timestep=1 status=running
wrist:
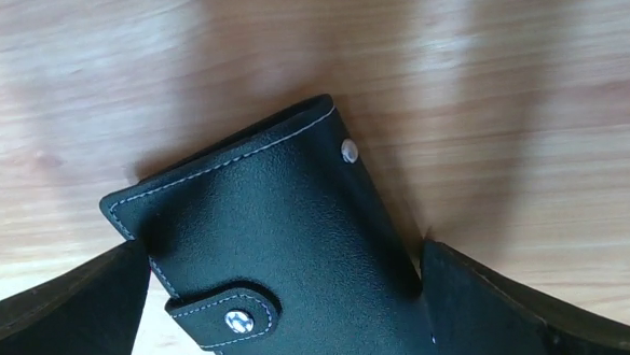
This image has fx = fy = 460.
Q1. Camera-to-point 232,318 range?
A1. 14.6 centimetres

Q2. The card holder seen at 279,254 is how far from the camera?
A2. 13.4 centimetres

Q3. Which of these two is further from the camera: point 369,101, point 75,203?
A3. Point 75,203

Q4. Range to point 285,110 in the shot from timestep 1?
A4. 13.0 centimetres

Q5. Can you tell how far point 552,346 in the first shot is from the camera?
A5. 7.7 centimetres

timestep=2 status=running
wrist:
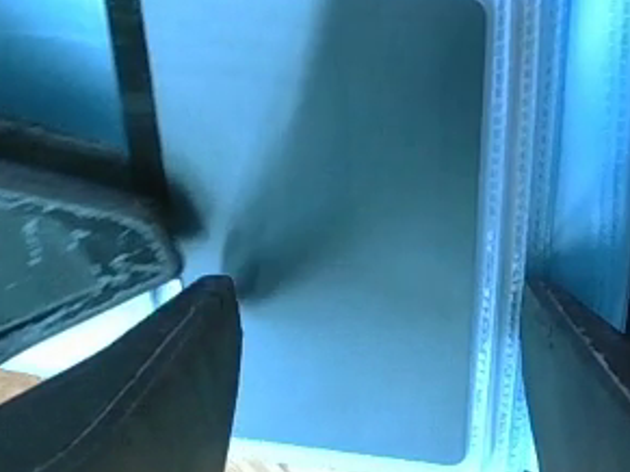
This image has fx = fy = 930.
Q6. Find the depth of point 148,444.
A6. 9.7 centimetres

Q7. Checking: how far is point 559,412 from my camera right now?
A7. 12.6 centimetres

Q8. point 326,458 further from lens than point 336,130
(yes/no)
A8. Yes

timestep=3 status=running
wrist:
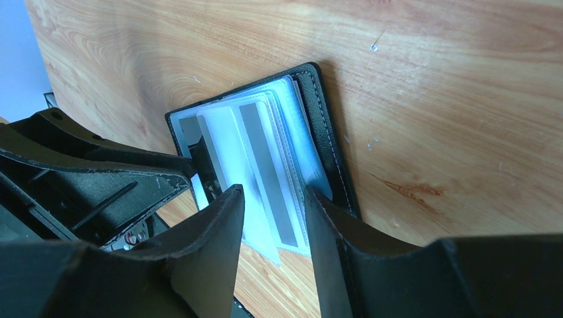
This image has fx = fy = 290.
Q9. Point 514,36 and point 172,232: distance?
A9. 11.4 centimetres

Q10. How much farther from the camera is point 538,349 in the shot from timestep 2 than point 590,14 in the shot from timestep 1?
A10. 2.4 centimetres

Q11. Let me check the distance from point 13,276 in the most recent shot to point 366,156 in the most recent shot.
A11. 11.8 centimetres

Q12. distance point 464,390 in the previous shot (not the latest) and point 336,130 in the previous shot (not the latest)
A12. 4.7 centimetres

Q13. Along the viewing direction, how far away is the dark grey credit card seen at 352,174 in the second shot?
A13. 13.7 centimetres

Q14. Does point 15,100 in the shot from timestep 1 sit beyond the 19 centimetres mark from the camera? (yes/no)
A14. No

